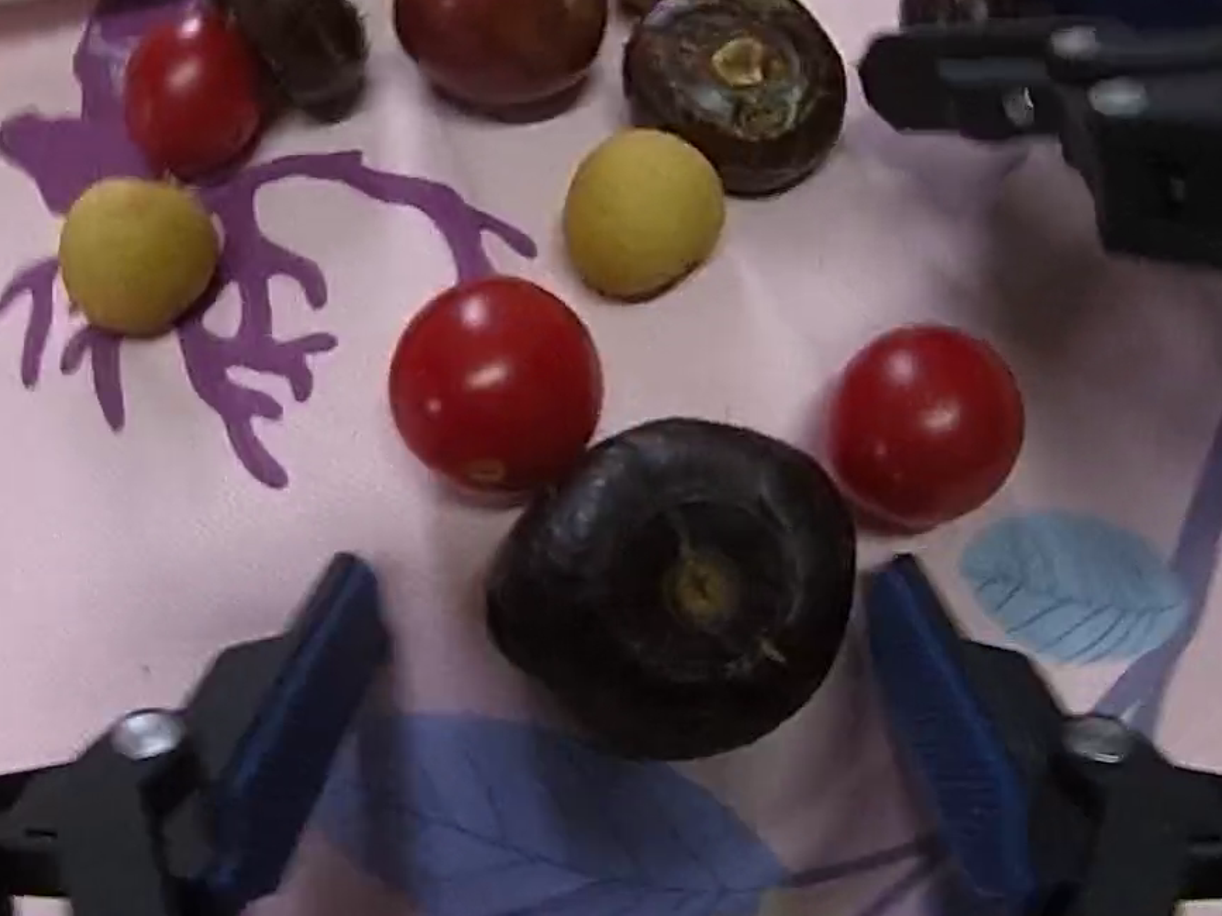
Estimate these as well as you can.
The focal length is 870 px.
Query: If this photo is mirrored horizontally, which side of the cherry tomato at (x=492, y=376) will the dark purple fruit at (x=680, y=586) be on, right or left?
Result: left
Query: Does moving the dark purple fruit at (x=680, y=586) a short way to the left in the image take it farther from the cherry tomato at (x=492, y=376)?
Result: no
